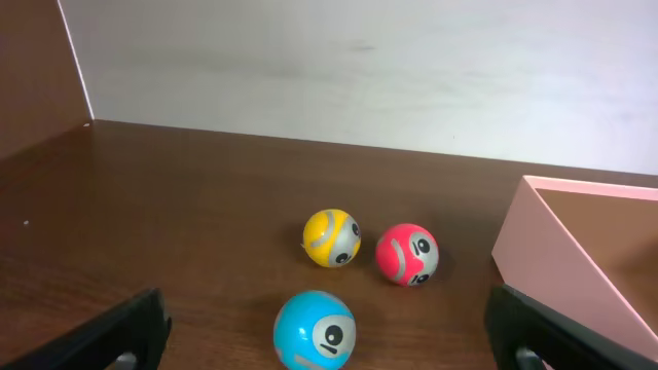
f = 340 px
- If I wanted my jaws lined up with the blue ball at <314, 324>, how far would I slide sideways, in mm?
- left by 10 millimetres
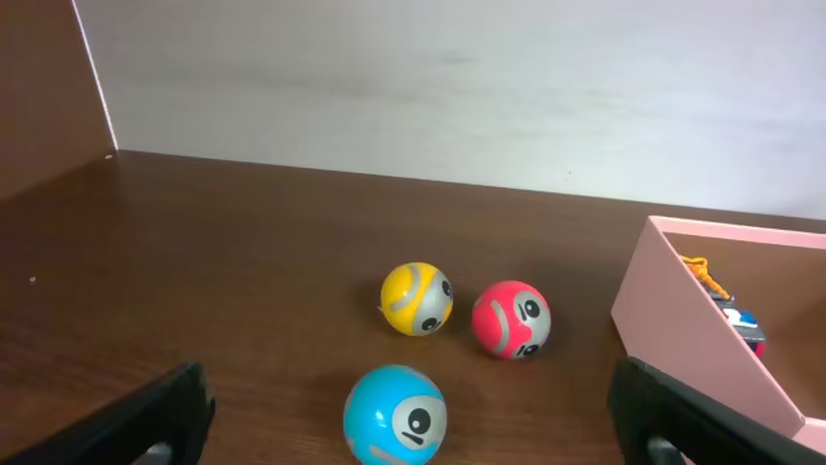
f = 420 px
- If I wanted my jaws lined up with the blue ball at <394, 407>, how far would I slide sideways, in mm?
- left by 10 millimetres
